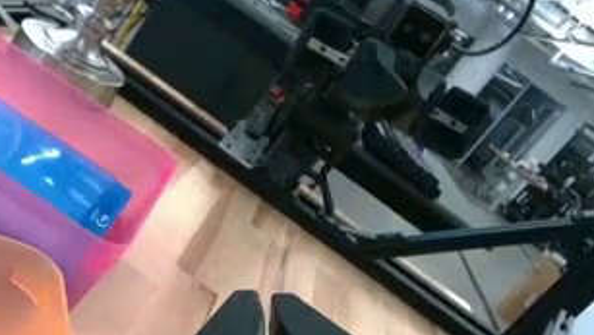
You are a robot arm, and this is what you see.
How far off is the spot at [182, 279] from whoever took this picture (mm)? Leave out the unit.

466

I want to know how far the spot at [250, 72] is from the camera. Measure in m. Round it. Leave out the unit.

1.11

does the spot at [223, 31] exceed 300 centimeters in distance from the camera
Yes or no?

no

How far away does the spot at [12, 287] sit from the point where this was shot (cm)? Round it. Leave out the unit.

26

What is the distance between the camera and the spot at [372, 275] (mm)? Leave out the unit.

744

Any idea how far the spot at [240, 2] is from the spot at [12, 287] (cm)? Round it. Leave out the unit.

89

